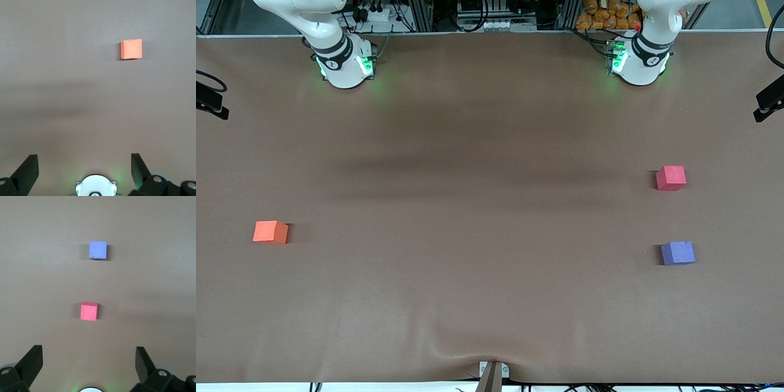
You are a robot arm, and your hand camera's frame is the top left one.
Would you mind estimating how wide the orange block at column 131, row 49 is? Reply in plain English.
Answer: 74 mm wide.
